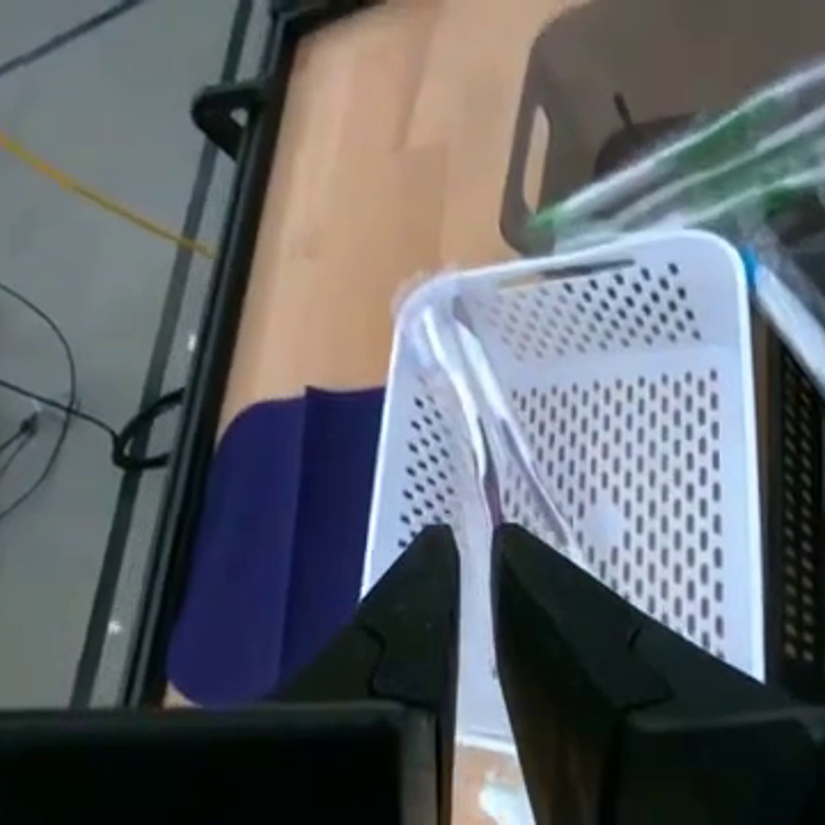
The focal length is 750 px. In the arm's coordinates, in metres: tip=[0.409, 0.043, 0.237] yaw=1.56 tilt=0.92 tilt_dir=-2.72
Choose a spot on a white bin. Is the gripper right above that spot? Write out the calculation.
White bin: at (619, 436)
Where the gripper would land: (712, 695)
Error right in the picture ≈ -0.020 m
Error up in the picture ≈ 0.118 m
Picture right, in the arm's axes = (cos(yaw), sin(yaw)) = (cos(1.56), sin(1.56)) = (0.011, 1.000)
Picture up, in the arm's axes = (-sin(yaw), cos(yaw)) = (-1.000, 0.011)
Move = error right × picture right + error up × picture up = -0.020 × (0.011, 1.000) + 0.118 × (-1.000, 0.011) = (-0.118, -0.019) m
New position = tip + move = (0.409, 0.043) + (-0.118, -0.019) = (0.291, 0.024) m
Distance to move = √((-0.118)² + (-0.019)²) = 0.120 m
Lined up (within 0.02 m)? 0.120 ≥ 0.02, so no
